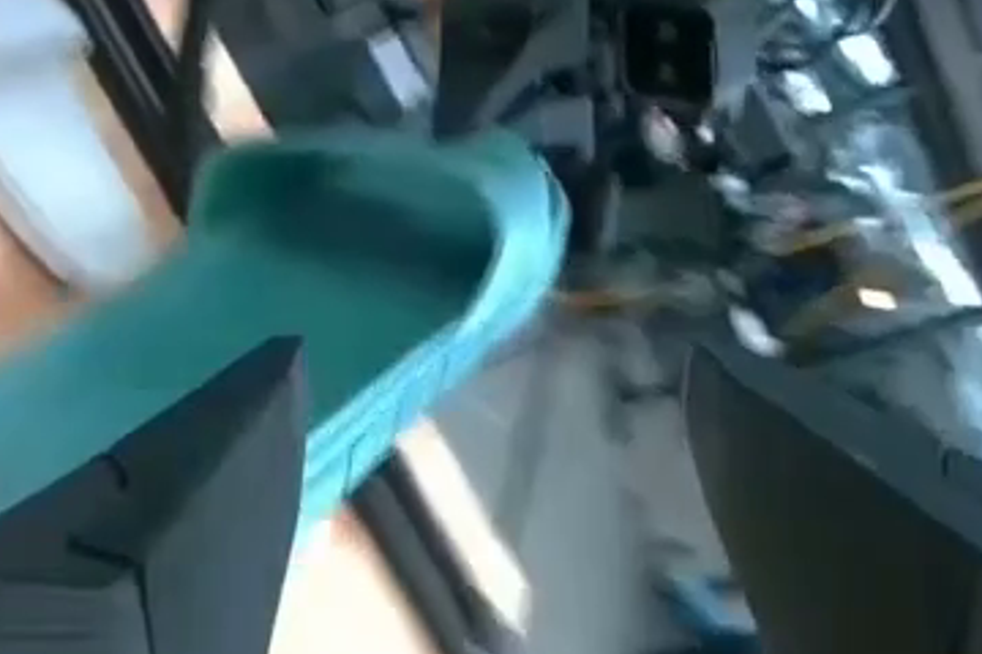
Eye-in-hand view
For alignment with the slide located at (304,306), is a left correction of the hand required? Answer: yes
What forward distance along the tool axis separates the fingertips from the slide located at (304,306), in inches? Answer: 6 inches in the pointing direction.
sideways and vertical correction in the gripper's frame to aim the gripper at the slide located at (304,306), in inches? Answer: It's 2 inches left and 3 inches down in the gripper's frame.
